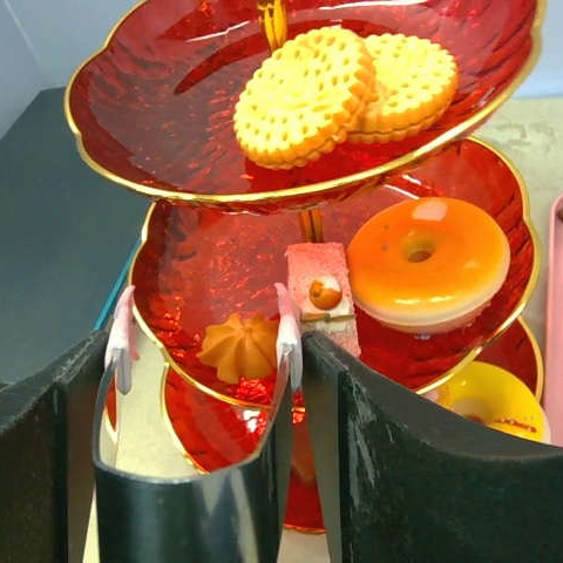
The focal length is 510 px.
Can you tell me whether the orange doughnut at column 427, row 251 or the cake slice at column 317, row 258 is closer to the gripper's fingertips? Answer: the cake slice
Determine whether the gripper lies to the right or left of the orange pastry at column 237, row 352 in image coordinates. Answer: left
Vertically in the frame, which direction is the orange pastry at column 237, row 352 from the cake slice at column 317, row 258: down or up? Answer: down
